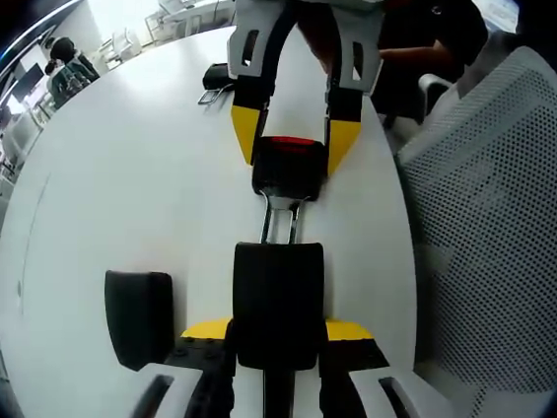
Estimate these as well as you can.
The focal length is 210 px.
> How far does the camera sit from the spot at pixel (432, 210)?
143 millimeters.
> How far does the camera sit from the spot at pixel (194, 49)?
308 millimeters.
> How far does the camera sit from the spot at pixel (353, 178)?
161 millimeters.
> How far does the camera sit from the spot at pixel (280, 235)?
145 millimeters.
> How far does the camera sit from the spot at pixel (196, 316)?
123 millimeters.
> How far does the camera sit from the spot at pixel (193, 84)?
238 millimeters.
